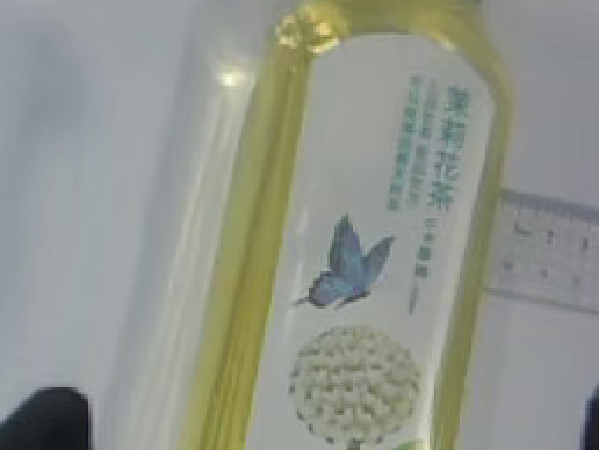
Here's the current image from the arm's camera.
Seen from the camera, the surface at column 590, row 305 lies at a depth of 32.4 centimetres.
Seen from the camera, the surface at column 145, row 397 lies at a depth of 30.1 centimetres.
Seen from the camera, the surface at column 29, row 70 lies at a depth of 30.0 centimetres.
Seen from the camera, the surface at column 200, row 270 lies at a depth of 30.6 centimetres.
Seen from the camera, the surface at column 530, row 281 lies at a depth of 32.2 centimetres.
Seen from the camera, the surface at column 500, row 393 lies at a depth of 32.0 centimetres.
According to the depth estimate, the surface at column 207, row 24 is 31.0 centimetres from the camera.
